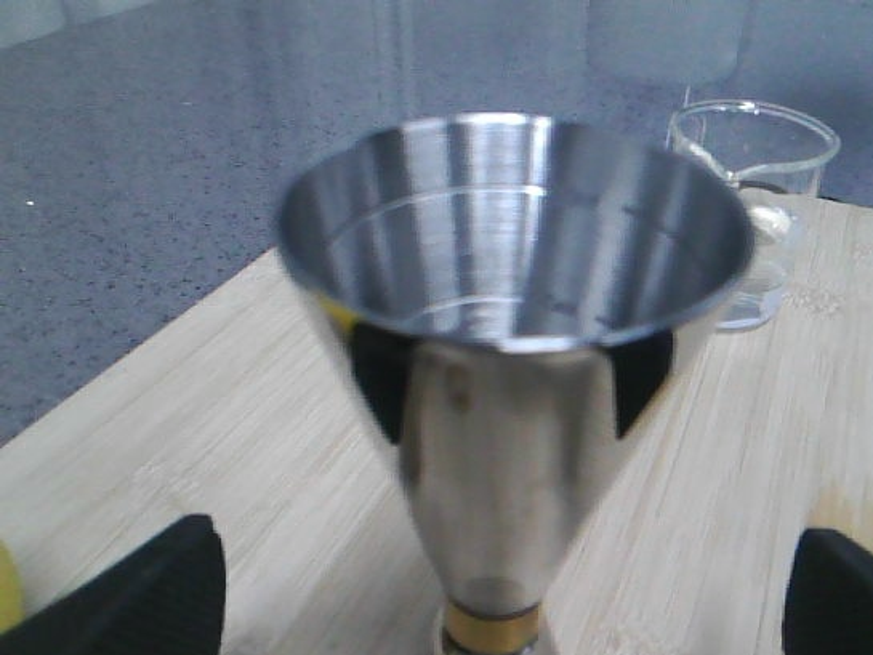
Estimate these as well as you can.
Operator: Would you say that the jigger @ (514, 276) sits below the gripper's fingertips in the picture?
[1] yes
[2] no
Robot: [2] no
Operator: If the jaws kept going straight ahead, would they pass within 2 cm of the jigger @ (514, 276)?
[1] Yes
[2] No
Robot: [2] No
